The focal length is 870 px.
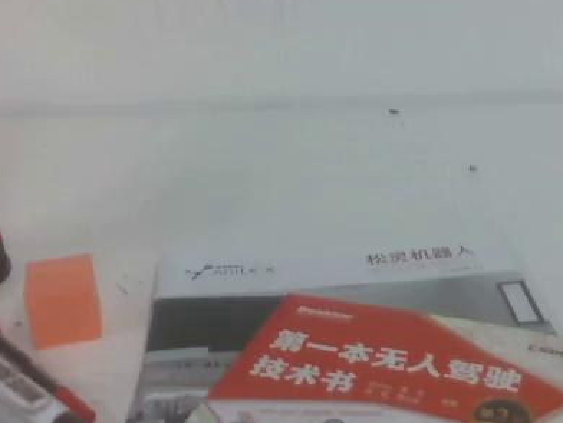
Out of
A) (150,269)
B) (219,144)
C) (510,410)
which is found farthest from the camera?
(219,144)

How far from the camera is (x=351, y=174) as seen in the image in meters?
0.643

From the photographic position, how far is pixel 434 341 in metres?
0.409

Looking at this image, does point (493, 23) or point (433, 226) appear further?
point (493, 23)

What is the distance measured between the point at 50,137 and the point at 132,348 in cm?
34.8

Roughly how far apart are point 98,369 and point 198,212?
0.579ft

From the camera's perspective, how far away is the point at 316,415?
37.2 cm

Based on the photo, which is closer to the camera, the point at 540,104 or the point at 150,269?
the point at 150,269

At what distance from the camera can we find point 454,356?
0.399 meters

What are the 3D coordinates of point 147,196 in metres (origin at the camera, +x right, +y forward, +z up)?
(-0.098, 0.636, 0.011)

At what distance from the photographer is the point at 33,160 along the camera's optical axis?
0.716m

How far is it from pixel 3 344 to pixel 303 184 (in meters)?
0.250

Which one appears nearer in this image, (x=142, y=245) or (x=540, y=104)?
(x=142, y=245)

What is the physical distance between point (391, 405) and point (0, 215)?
0.362 metres

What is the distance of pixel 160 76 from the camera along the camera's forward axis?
31.00 inches

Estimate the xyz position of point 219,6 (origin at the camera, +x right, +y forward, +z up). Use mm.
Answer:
(-54, 754, 177)

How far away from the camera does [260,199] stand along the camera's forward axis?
0.616 m

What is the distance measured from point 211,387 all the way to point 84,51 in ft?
1.474

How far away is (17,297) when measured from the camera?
52.2 cm

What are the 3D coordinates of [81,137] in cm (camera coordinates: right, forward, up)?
(-17.2, 75.6, 6.4)

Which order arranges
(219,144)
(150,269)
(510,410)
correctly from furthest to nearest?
(219,144) > (150,269) > (510,410)

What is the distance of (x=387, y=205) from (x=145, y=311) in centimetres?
18.7

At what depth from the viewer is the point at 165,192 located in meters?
0.639
